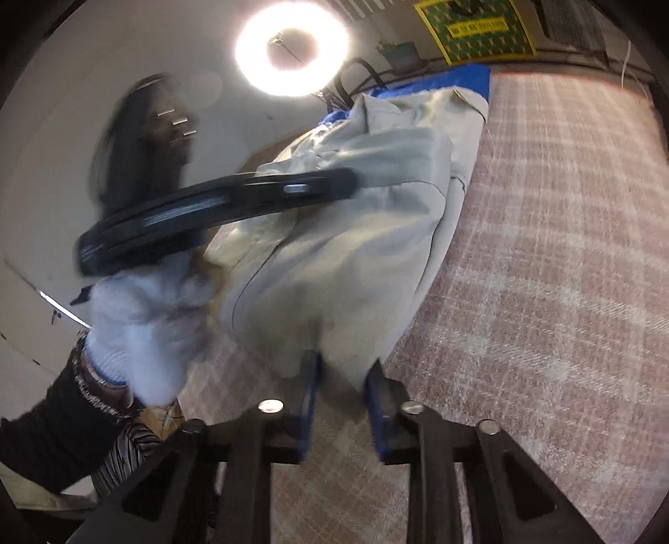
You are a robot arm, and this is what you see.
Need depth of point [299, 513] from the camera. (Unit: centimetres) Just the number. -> 12.1
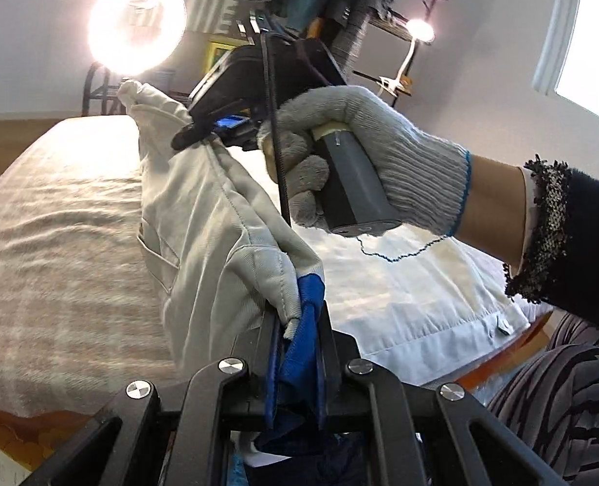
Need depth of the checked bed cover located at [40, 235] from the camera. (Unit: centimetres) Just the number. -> 23.5
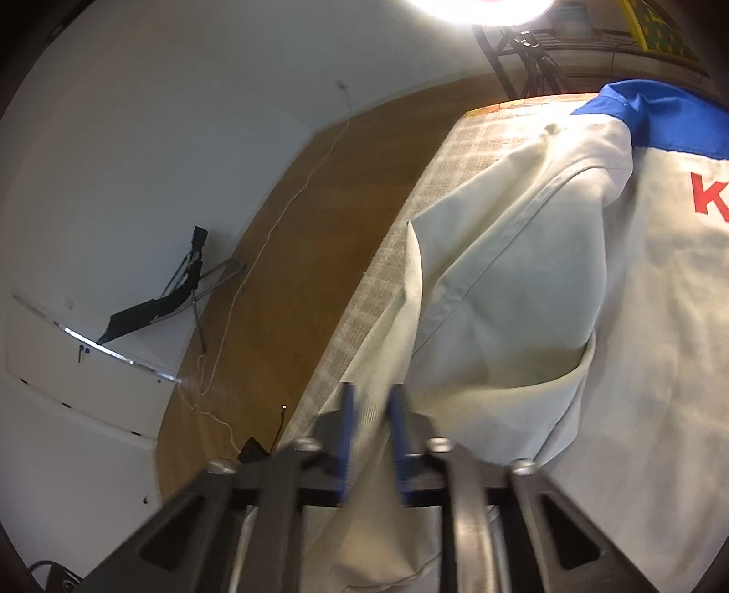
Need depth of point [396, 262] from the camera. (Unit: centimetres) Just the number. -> 29.1
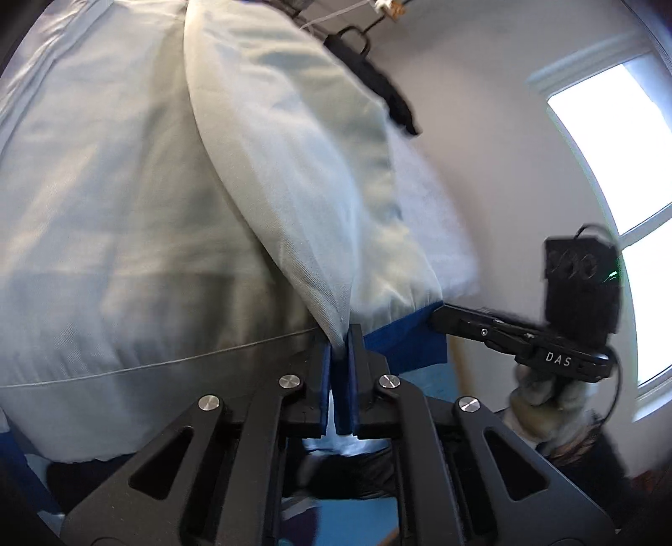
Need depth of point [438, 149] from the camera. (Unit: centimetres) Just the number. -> 110.9
